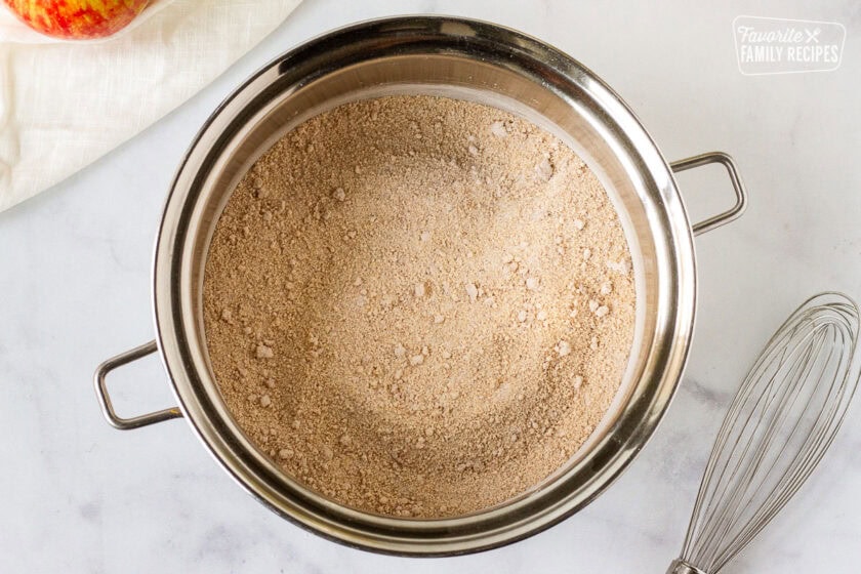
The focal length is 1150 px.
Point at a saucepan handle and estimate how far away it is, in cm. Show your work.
Position in the image: (107, 398)
Opposite edges: (116, 356), (139, 426)
Size in the image = sqrt((139 - 116)^2 + (426 - 356)^2) = 74 px
Actual size: about 3.4 cm
Depth = focal length * actual size / size in the image = 1150 * 3.4 / 74 = 52.8 cm
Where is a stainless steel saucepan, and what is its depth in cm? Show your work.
Position in the image: (485, 83)
Opposite edges: (100, 370), (741, 201)
Size in the image = sqrt((741 - 100)^2 + (370 - 201)^2) = 663 px
Actual size: about 30.8 cm
Depth = focal length * actual size / size in the image = 1150 * 30.8 / 663 = 53.4 cm
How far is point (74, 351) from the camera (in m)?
0.602
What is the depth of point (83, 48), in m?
0.602
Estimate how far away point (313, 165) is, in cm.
57.6
